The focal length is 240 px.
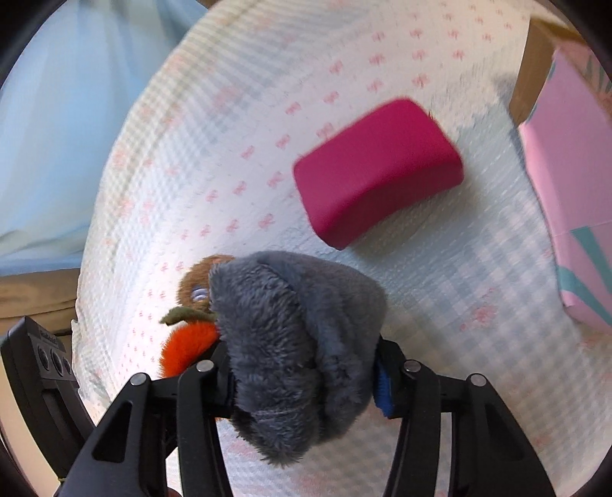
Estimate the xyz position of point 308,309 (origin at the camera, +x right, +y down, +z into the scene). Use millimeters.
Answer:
(1, 17, 80)

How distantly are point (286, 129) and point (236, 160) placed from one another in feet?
0.20

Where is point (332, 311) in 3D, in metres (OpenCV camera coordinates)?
(0.009, 0.017, 0.081)

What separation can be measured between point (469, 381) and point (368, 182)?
104 mm

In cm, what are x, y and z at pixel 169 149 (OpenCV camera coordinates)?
(-20.0, -16.5, 27.5)

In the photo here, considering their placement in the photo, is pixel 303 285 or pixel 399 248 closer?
pixel 303 285

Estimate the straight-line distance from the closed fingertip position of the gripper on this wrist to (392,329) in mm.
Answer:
66

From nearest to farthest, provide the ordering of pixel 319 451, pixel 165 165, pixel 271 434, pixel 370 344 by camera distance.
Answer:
pixel 271 434 < pixel 370 344 < pixel 319 451 < pixel 165 165

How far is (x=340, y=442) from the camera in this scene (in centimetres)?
16.3

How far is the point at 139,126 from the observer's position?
0.29 metres

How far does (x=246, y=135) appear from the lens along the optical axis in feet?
0.68

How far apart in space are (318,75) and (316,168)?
12.7 cm

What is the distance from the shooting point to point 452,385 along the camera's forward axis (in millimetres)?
66

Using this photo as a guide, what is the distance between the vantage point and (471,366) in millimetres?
124

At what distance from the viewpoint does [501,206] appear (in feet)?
0.38

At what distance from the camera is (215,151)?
0.750 ft

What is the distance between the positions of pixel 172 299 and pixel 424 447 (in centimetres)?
30.0

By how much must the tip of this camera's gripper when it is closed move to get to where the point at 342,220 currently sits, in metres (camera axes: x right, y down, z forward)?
(0.020, -0.060, 0.001)

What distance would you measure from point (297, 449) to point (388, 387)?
0.134 ft

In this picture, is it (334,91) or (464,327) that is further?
(334,91)

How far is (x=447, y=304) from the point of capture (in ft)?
0.44

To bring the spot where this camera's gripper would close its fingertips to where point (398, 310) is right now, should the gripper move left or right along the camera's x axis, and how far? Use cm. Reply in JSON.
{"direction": "right", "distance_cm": 6.3}

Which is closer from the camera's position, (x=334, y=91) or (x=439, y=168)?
(x=439, y=168)

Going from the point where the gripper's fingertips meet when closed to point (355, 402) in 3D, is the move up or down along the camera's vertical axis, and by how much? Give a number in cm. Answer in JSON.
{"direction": "down", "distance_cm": 2.0}

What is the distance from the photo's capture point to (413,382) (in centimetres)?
6.8

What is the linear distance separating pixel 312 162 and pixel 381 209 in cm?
5.2

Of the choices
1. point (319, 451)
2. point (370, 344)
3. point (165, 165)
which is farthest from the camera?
point (165, 165)
